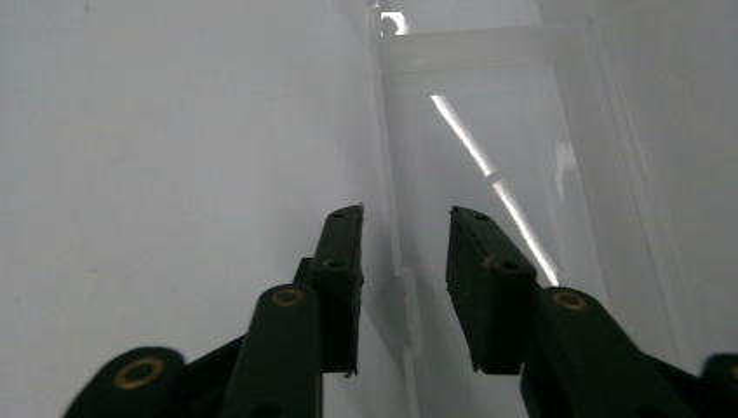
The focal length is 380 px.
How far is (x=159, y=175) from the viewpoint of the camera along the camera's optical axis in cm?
13.1

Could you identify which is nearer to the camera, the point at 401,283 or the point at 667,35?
the point at 401,283

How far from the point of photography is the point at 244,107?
0.452ft

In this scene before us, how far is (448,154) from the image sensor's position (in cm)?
13.4

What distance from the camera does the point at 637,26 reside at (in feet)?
0.49

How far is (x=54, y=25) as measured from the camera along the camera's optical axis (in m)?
0.14

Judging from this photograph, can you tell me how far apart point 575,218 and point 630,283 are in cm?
2.6

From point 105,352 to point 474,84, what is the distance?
15.4cm

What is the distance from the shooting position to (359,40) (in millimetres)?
145

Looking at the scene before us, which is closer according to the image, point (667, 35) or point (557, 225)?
point (557, 225)

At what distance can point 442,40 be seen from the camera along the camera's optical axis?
0.476 ft

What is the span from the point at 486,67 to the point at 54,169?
0.16 metres

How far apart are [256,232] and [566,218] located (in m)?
0.10

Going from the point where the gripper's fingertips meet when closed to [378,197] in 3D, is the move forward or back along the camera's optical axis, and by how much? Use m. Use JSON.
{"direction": "forward", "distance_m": 0.018}

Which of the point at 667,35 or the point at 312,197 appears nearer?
the point at 312,197

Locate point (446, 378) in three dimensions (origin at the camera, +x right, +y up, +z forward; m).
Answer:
(0.024, -0.053, 0.117)

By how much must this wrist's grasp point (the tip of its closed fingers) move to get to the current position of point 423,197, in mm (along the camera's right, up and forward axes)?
(10, 10, 18)

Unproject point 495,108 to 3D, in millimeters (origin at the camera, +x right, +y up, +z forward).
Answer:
(46, 37, 138)

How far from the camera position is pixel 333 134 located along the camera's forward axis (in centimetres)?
13.6

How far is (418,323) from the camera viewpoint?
12.0 centimetres

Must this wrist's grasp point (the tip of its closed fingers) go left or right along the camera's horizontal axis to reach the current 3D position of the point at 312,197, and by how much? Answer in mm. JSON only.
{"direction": "left", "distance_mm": 28}

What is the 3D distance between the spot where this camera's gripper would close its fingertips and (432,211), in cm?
2.2

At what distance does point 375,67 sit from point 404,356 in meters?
0.10

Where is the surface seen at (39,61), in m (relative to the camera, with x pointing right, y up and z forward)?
(-0.124, 0.055, 0.141)

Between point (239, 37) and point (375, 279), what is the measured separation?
0.345 ft
